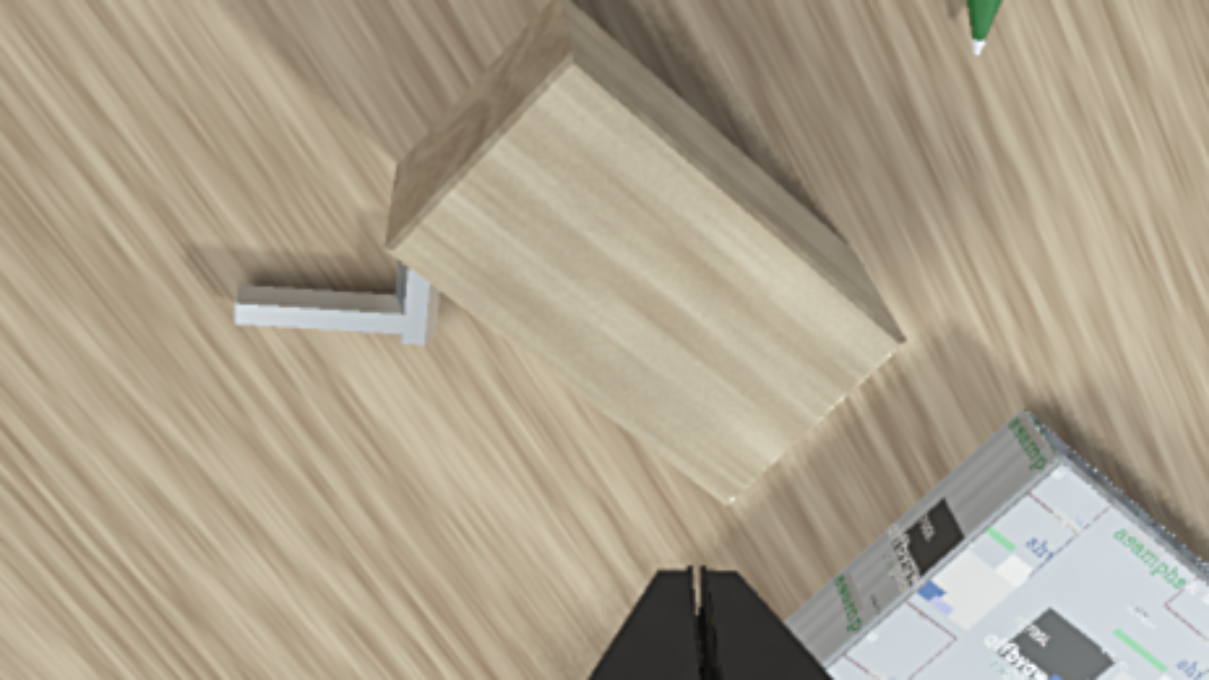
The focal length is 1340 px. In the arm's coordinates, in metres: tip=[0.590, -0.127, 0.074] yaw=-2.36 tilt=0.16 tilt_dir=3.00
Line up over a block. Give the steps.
Block: at (637, 254)
Where the gripper would land: (628, 297)
Gap right in the image ≈ 0.001 m
Gap up in the image ≈ 0.008 m
Image right, in the arm's axes = (cos(yaw), sin(yaw)) = (cos(-2.36), sin(-2.36)) = (-0.710, -0.704)
Image up, in the arm's axes = (-sin(yaw), cos(yaw)) = (0.704, -0.710)
Move = gap right * image right + gap up * image up = 0.001 * (-0.710, -0.704) + 0.008 * (0.704, -0.710) = (0.005, -0.006) m
New position = tip + move = (0.590, -0.127) + (0.005, -0.006) = (0.595, -0.133) m
Distance to move = sqrt(0.005^2 + (-0.006)^2) = 0.008 m
Lined up before moving (within 0.02 m)? 0.008 < 0.02, so yes
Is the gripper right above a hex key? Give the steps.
Hex key: at (347, 308)
Where the gripper would land: (628, 297)
Gap right in the image ≈ -0.051 m
Gap up in the image ≈ -0.016 m
Image right, in the arm's axes = (cos(yaw), sin(yaw)) = (cos(-2.36), sin(-2.36)) = (-0.710, -0.704)
Image up, in the arm's axes = (-sin(yaw), cos(yaw)) = (0.704, -0.710)
Move = gap right * image right + gap up * image up = -0.051 * (-0.710, -0.704) + (-0.016) * (0.704, -0.710) = (0.025, 0.047) m
New position = tip + move = (0.590, -0.127) + (0.025, 0.047) = (0.615, -0.080) m
Distance to move = sqrt(0.025^2 + 0.047^2) = 0.053 m
Lined up (within 0.02 m)? 0.053 >= 0.02, so no
